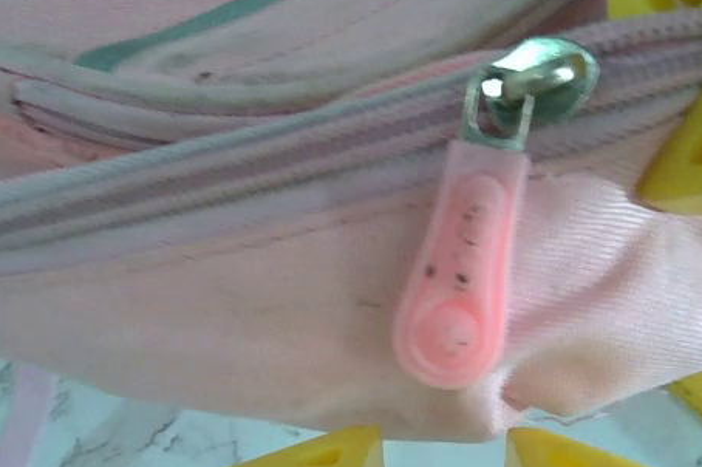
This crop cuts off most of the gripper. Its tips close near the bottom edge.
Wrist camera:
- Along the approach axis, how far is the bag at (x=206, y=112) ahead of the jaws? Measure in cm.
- 3.6 centimetres more.
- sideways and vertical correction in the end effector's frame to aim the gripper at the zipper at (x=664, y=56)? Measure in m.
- Go 0.025 metres right and 0.060 metres up.
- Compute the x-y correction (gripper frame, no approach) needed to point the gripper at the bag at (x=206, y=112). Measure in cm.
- The gripper should go 4.2 centimetres left and 4.5 centimetres up.
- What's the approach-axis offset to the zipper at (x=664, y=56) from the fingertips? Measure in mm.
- 7 millimetres more.
